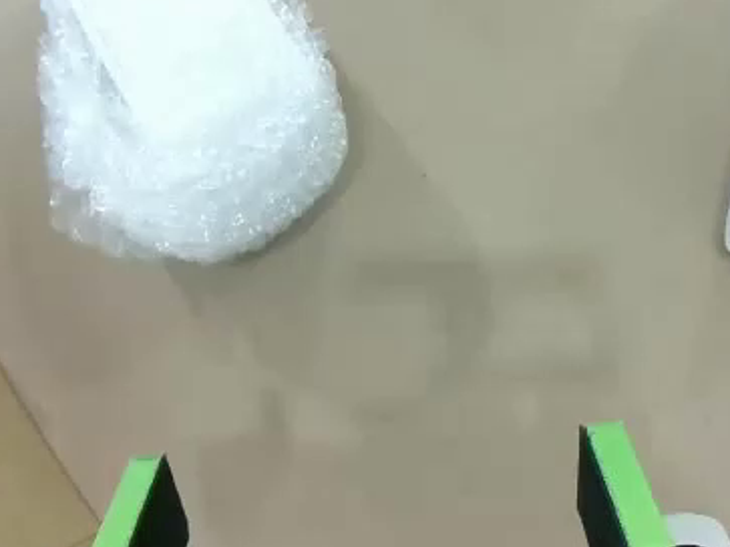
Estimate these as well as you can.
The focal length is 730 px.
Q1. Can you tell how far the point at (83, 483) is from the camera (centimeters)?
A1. 26.4 cm, roughly.

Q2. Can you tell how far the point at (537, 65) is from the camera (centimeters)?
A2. 24.9 cm, roughly.

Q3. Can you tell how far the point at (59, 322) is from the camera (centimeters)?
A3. 27.1 cm, roughly.

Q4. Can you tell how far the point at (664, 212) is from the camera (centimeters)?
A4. 23.8 cm, roughly.

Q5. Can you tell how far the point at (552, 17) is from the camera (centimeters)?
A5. 24.9 cm, roughly.

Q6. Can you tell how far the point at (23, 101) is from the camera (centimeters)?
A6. 28.1 cm, roughly.

